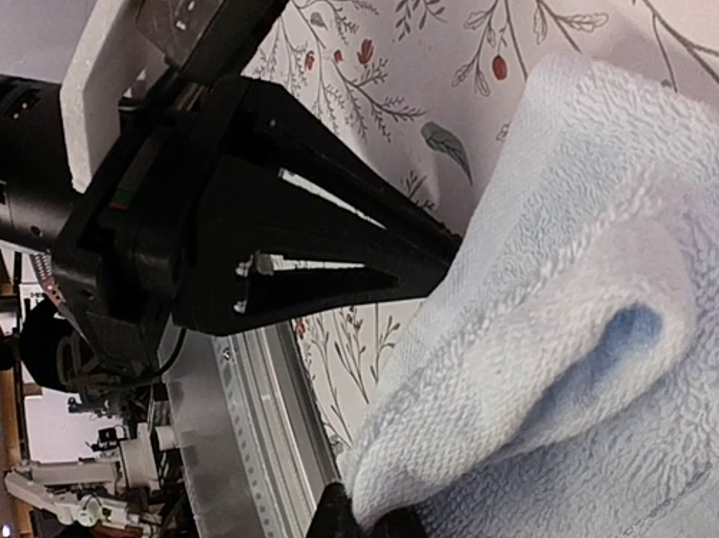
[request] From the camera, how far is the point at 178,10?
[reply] 7.5 cm.
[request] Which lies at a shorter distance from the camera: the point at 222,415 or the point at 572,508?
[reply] The point at 572,508.
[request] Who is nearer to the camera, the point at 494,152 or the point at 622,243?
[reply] The point at 622,243.
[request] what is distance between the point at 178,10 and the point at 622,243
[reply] 8.8 cm.
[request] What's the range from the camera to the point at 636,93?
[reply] 8.3 cm.
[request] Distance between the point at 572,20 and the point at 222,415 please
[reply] 42.9 cm.
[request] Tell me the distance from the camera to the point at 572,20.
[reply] 11.2 cm.
